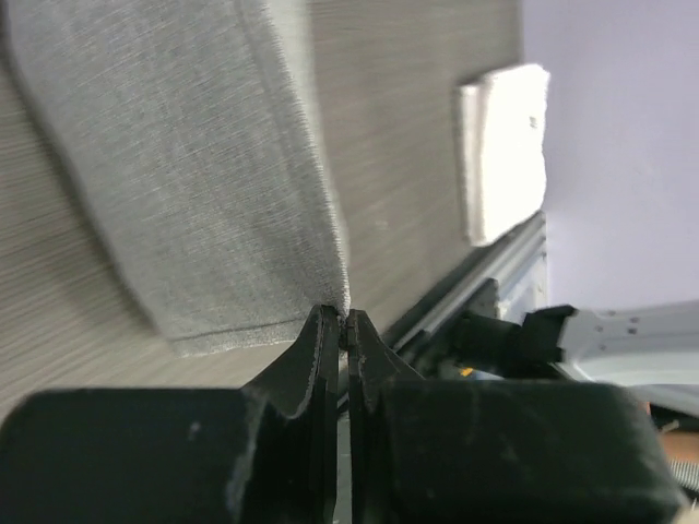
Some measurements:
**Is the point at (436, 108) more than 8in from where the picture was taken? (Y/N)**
Y

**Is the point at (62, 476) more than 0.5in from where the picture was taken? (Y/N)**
Y

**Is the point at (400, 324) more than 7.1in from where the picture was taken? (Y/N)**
Y

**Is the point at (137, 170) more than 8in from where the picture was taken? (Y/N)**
N

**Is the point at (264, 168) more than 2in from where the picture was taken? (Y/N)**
Y

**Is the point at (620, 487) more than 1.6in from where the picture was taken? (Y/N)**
N

